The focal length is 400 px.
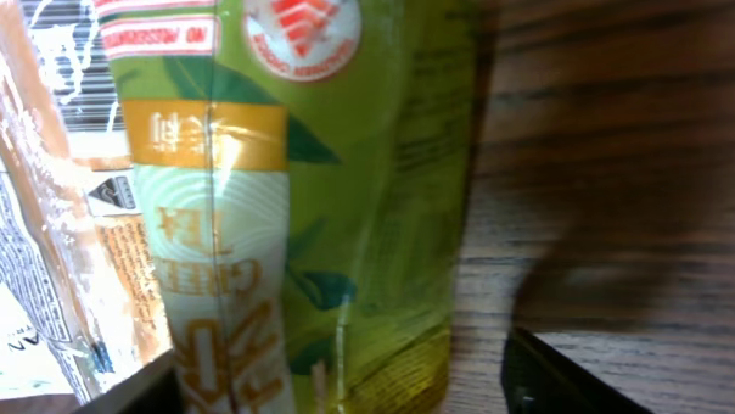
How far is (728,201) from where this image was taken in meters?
0.07

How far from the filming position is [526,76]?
7.8 centimetres

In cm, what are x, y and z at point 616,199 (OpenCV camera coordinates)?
(5.1, -0.2, 8.1)

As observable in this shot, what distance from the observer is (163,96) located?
5.2 centimetres

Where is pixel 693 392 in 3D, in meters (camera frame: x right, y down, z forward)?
(0.075, 0.043, 0.092)

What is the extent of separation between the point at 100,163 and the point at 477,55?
0.08 m

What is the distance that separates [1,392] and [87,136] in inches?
6.40

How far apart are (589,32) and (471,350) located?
0.08 metres

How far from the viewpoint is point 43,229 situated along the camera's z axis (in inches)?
3.55

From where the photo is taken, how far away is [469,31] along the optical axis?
74mm

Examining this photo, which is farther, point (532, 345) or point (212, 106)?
point (532, 345)

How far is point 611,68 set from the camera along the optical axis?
0.237ft

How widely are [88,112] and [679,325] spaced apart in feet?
0.44

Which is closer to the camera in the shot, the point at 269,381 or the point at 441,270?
the point at 269,381

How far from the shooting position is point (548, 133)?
0.265ft

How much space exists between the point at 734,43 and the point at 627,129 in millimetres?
19

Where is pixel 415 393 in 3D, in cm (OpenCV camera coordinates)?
(1.1, 4.3, 9.2)

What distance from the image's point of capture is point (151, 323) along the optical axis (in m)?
0.10

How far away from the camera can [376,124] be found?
5.9 cm

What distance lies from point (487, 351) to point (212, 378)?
0.249ft

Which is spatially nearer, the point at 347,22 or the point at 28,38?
the point at 347,22
